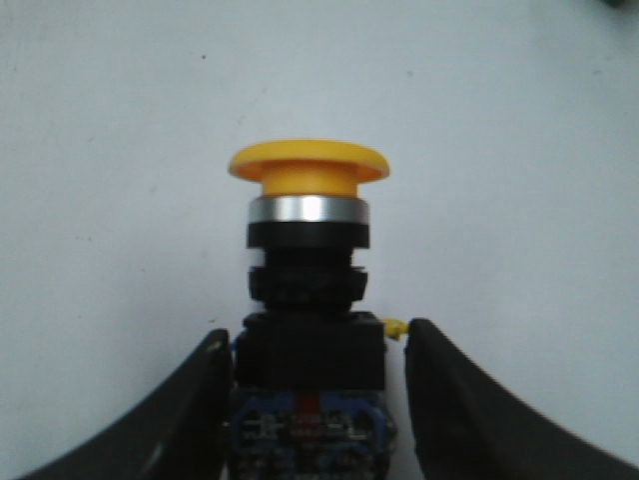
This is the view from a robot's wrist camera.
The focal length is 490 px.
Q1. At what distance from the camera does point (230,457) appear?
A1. 66 millimetres

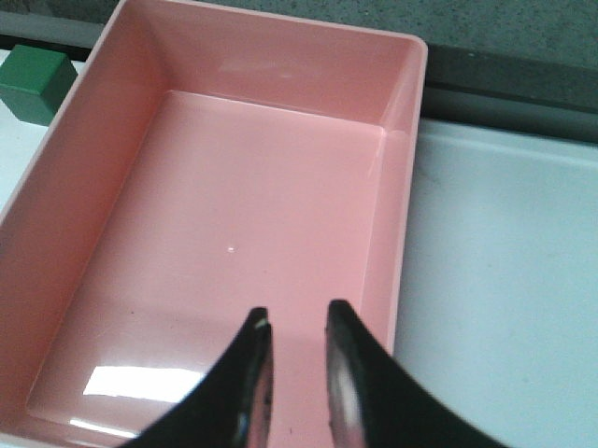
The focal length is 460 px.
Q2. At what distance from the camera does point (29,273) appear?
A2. 301 millimetres

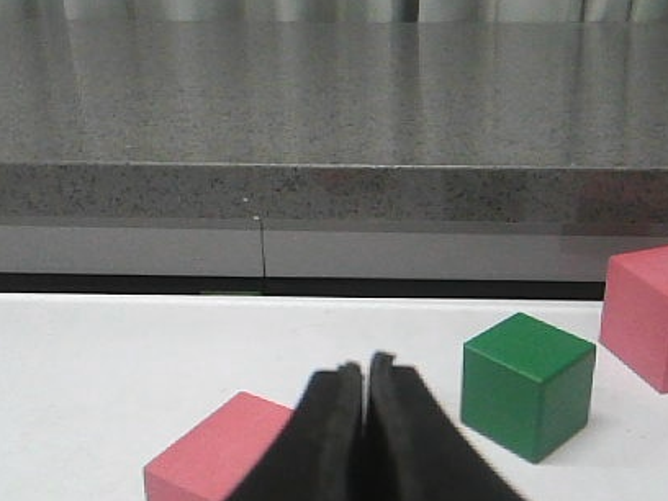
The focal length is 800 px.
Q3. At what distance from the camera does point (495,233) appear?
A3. 533 millimetres

